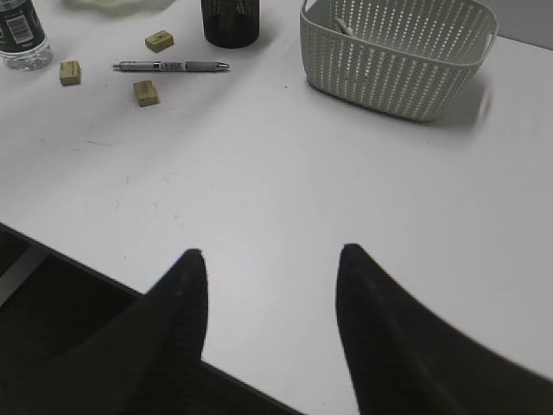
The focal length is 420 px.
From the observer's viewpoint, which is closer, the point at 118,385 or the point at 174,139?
the point at 118,385

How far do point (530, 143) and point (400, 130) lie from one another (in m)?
0.14

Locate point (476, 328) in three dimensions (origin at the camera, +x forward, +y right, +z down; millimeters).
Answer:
(343, 159, 110)

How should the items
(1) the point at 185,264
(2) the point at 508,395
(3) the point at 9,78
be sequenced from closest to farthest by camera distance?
(2) the point at 508,395
(1) the point at 185,264
(3) the point at 9,78

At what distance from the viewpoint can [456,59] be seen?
1.749 feet

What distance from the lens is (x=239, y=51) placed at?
0.57 meters

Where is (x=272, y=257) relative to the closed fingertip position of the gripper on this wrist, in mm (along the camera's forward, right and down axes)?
(257, -4, 33)

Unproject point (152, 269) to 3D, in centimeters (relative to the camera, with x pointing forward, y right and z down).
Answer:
(36.9, -10.9, 6.7)

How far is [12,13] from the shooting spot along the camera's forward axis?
479mm

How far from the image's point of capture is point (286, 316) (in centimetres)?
34.6

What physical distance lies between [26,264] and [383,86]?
3.458 feet

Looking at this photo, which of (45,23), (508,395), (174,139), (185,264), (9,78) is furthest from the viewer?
(45,23)

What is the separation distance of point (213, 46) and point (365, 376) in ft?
1.79

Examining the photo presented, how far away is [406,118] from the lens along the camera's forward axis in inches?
19.50

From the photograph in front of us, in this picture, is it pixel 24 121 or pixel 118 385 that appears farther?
pixel 24 121

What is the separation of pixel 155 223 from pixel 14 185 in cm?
15.1

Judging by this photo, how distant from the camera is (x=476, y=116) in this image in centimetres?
50.2

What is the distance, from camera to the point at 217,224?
398mm

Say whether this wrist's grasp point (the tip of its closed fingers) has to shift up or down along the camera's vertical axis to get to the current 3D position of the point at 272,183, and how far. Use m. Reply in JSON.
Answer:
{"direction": "up", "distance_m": 0.034}

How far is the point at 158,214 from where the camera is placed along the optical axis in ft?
1.32

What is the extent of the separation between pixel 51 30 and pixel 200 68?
8.89 inches

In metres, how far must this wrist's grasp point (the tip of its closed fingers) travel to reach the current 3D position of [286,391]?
0.23

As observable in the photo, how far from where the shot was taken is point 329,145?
466mm

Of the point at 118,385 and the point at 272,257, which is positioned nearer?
the point at 118,385

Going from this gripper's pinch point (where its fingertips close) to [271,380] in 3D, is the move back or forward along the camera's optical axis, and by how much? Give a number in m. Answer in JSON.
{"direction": "forward", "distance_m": 0.194}

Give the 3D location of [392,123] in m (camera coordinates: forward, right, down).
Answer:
(0.491, 0.132, -0.079)

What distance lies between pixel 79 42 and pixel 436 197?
0.49 m
